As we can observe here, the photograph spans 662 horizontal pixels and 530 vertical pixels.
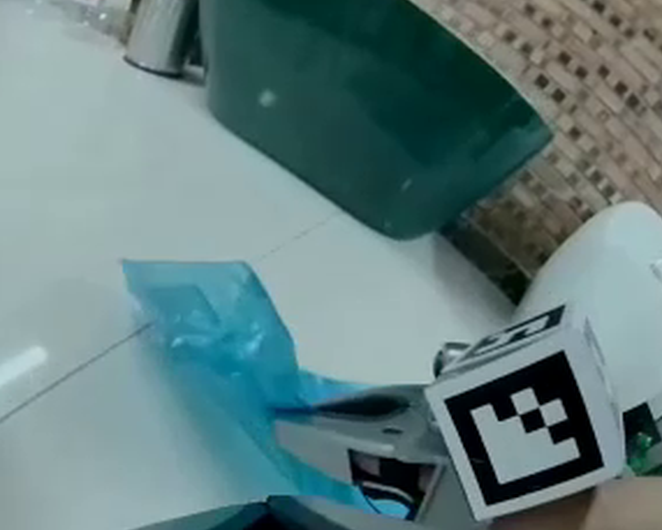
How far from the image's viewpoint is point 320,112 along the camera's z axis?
2.835 feet

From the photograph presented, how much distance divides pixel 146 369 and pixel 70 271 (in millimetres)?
175

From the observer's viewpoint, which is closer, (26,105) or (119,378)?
(119,378)

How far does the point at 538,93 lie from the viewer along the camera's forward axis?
1121 mm

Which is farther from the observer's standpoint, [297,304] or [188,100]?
[188,100]

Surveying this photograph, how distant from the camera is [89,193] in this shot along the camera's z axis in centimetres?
50.0

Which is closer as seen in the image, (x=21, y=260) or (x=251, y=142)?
(x=21, y=260)

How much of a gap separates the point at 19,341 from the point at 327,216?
29.32 inches

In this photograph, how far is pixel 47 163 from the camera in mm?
490

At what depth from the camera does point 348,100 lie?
32.47 inches

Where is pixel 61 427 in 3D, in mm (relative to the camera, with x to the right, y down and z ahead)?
(-258, 155, 250)

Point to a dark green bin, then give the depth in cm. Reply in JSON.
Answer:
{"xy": [369, 91], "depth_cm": 79.9}

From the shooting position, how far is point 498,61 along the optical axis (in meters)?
1.13

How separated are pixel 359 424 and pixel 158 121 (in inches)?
36.03

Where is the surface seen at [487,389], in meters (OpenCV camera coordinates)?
(0.066, 0.049, 0.136)

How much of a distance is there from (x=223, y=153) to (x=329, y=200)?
0.32 metres

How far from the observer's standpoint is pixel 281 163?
0.98 meters

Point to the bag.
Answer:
[221, 327]

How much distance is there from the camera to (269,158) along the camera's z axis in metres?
0.99
